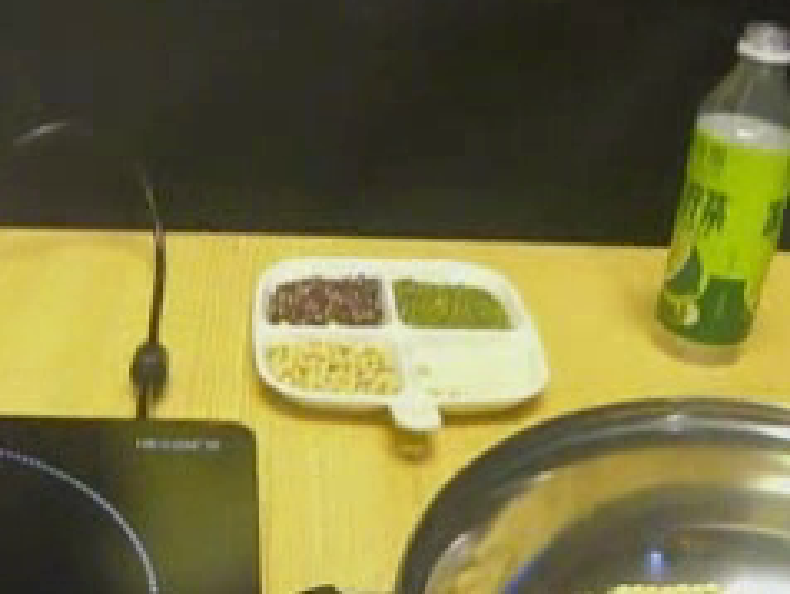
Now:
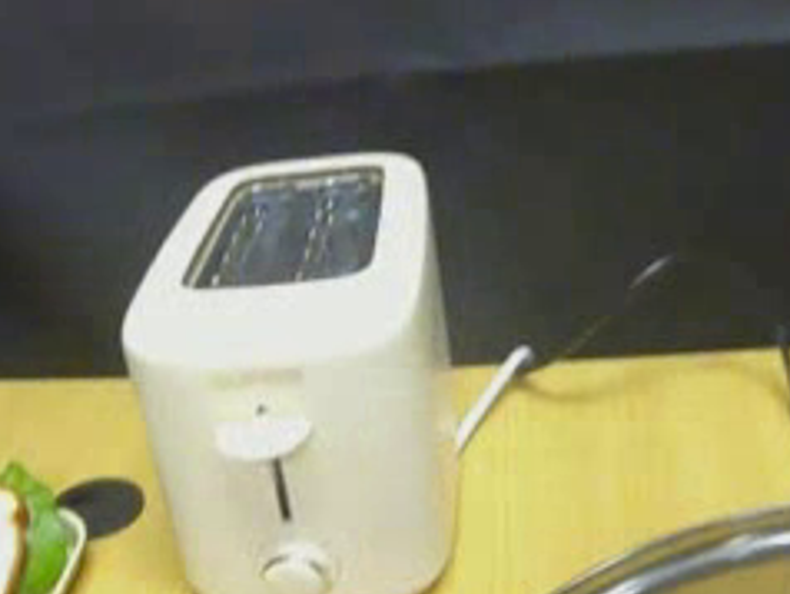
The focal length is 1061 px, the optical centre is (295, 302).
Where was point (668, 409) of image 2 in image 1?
[50, 269]
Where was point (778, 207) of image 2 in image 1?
[207, 109]
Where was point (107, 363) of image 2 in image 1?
out of view
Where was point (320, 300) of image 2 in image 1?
out of view
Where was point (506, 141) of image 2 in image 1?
out of view
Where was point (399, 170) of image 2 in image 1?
out of view
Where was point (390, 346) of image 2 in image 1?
out of view
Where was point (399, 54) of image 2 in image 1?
out of view
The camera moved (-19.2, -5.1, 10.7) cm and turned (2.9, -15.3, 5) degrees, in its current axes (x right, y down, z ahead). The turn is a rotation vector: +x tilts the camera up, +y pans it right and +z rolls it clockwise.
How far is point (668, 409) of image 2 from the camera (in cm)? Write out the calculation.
Match in image 1: (50, 269)
Lens distortion: too large to triangulate
Depth by eye ≈ 57.0 cm
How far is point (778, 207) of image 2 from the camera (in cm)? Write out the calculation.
Match in image 1: (207, 109)
Lens distortion: too large to triangulate
Depth by eye ≈ 64.8 cm
